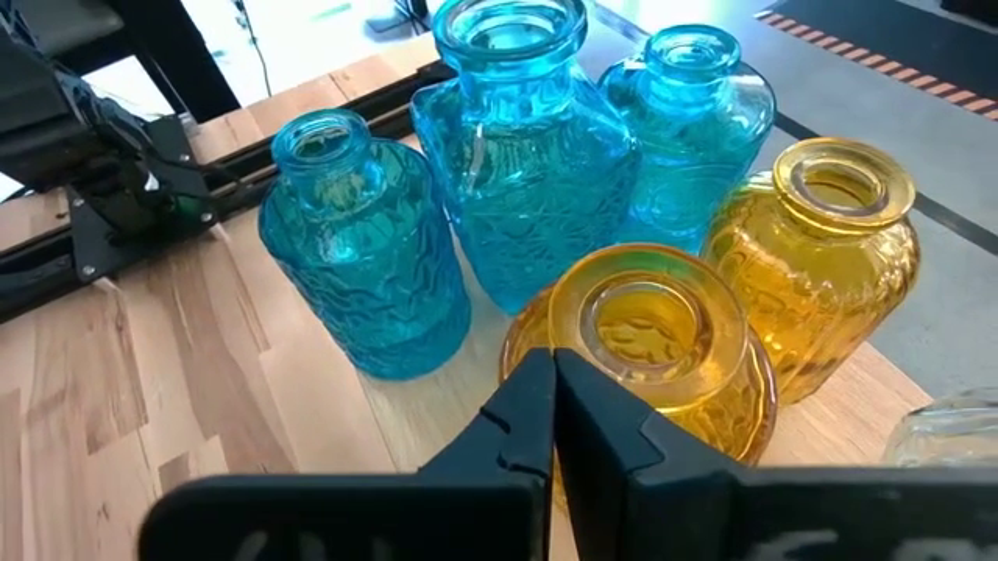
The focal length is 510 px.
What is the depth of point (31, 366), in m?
0.42
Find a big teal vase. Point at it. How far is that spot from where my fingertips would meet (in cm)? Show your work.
Where the fingertips would meet: at (557, 366), depth ≈ 10.9 cm
Big teal vase: at (524, 134), depth ≈ 15.9 cm
Forward = object depth - fingertip depth = 15.9 - 10.9 = 5.0 cm
Right of the fingertips ≈ -0.5 cm
Down from the fingertips ≈ -6.4 cm
Straight-line distance = √(forward² + right² + down²) = √(5.0² + (-0.5)² + (-6.4)²) = 8.1 cm
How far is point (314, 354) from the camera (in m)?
0.40
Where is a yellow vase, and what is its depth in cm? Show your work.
Location: (813, 242)
Edges: (741, 185), (878, 322)
Span in the image = √((878 - 741)² + (322 - 185)²) = 194 px
Physical span ≈ 5.7 cm
Distance from the camera = focal length × physical span / span in the image = 510 × 5.7 / 194 = 15.0 cm
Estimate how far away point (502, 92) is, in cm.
15.0
